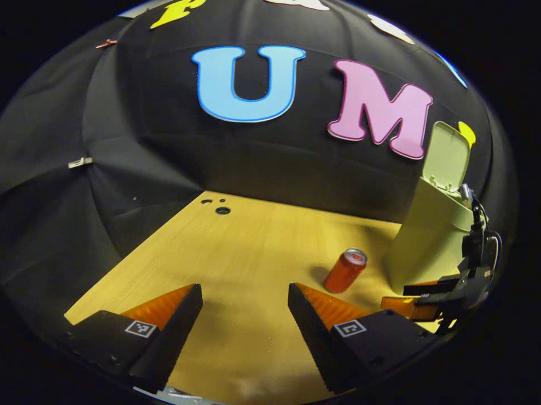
Prompt: In terms of depth, which comes first from the camera: point (221, 188) or point (275, 134)? Tell me briefly.
Response: Point (275, 134) is the nearer one.

Prompt: From the camera's point of view, is point (229, 102) or point (310, 173) farther away? Tell me briefly.
Response: Point (310, 173), it's more distant.

Prompt: Does the camera see point (370, 157) from a shorter distance than point (312, 266)? Write 1 for yes and 0 for no.
Response: 0

